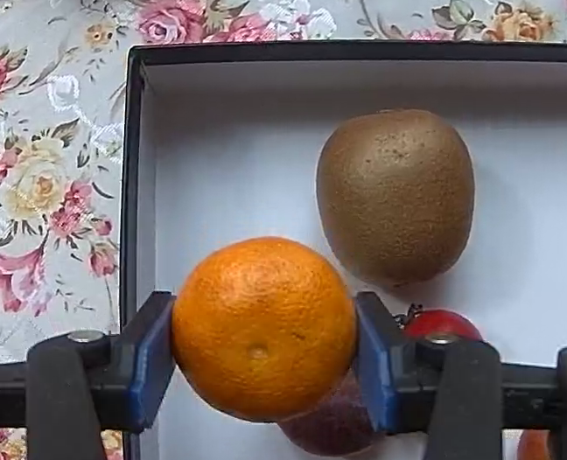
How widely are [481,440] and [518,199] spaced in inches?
7.14

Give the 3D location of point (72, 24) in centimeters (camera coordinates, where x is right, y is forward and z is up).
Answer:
(-8.9, 25.4, 8.5)

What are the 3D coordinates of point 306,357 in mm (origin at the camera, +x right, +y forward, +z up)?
(5, 131, -26)

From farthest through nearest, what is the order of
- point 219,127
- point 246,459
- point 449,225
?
1. point 219,127
2. point 246,459
3. point 449,225

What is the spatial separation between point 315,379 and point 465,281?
0.119 m

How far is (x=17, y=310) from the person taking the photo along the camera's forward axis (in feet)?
0.750

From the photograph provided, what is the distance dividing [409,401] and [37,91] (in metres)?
0.205

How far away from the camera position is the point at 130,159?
202 mm

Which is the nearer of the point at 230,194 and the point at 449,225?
the point at 449,225

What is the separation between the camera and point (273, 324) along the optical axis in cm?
13.0

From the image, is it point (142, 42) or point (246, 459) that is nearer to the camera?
point (246, 459)

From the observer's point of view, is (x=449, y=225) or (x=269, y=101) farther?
(x=269, y=101)

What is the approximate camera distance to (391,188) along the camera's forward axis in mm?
198

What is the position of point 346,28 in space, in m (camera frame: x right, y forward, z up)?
(0.026, 0.256, 0.082)

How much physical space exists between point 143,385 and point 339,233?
0.371 ft

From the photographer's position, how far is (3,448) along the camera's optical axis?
21.8 centimetres

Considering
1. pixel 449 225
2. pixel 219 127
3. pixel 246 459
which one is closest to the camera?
pixel 449 225

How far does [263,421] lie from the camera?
0.454 ft

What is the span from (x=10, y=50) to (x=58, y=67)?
25 millimetres

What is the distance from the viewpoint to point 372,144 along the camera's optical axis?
0.662 feet

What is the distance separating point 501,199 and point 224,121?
11.0 cm

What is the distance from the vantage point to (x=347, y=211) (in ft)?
0.670

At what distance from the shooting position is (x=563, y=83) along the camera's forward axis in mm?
238
